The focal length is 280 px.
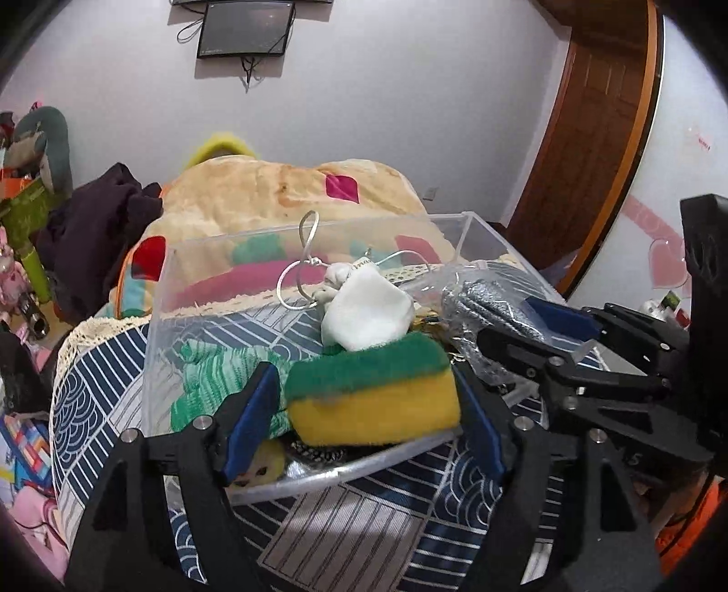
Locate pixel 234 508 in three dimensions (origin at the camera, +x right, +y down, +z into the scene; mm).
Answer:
(-75, 123, 113)

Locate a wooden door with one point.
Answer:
(592, 114)

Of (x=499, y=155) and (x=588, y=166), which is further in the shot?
(x=499, y=155)

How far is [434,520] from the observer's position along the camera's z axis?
12.4 cm

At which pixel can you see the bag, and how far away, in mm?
(492, 301), 155 mm

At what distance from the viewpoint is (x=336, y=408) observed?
9.5cm

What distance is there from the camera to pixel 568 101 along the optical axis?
1.280 m

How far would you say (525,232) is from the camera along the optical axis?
6.498 ft

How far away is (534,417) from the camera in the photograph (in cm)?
17.7

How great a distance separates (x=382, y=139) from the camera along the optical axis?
1.381 meters

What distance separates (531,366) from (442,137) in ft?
5.749

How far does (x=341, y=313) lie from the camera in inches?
5.92

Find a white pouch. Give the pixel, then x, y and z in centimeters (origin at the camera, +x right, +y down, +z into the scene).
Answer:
(369, 314), at (0.2, 1.1, 15.2)

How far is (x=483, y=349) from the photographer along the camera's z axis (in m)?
0.138

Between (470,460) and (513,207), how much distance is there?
7.906ft

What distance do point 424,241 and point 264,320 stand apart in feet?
0.505

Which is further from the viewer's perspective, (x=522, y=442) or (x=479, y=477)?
(x=479, y=477)

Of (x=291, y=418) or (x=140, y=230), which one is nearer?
(x=291, y=418)

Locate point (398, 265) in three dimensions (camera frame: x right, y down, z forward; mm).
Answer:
(31, -27, 252)

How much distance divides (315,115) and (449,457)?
57.07 inches

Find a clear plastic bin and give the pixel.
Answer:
(182, 255)
